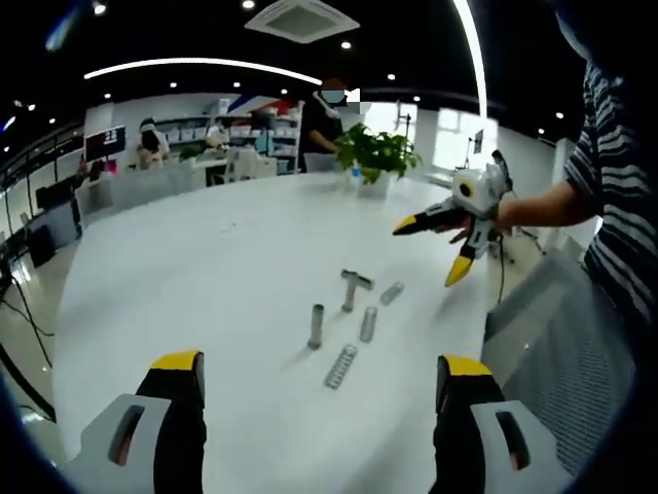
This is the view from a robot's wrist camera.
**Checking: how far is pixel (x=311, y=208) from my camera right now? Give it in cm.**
Approximately 69.3 cm

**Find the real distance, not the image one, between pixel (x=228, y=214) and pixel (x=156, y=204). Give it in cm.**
Approximately 45.2 cm

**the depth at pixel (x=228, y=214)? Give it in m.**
Approximately 0.596 m

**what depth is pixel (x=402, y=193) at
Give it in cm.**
Approximately 110.0 cm

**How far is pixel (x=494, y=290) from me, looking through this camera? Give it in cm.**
Approximately 162.4 cm

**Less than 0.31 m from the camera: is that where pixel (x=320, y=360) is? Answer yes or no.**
Yes

